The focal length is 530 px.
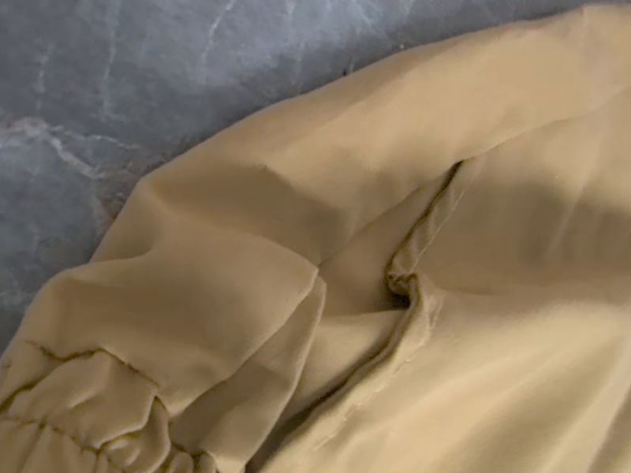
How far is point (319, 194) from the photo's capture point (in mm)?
146

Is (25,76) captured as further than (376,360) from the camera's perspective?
No

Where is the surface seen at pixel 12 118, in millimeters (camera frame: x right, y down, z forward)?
(-58, -22, 94)

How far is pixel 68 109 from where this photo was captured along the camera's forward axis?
10.1 cm

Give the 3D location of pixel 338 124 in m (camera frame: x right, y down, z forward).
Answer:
(0.004, -0.026, 0.144)

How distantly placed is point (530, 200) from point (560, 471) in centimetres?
9.9

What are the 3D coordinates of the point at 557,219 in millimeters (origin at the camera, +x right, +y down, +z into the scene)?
(82, -4, 221)

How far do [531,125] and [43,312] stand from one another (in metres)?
0.17

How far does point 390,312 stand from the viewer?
163mm

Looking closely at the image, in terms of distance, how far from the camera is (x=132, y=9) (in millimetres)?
107

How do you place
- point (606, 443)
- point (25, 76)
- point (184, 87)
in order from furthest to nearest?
point (606, 443)
point (184, 87)
point (25, 76)

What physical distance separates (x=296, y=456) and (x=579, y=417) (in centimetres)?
12.9

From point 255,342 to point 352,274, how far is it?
0.158 feet

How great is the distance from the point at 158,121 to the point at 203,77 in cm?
1.4

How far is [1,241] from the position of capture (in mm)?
96

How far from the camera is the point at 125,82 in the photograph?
0.355 feet

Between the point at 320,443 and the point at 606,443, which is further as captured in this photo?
the point at 606,443

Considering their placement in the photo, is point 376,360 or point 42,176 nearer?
point 42,176

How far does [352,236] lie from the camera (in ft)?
0.52

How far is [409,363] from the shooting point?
6.46 inches

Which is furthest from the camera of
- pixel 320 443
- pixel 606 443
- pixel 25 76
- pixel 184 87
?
pixel 606 443

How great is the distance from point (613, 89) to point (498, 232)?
7.3cm

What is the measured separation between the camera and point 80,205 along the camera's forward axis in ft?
0.35
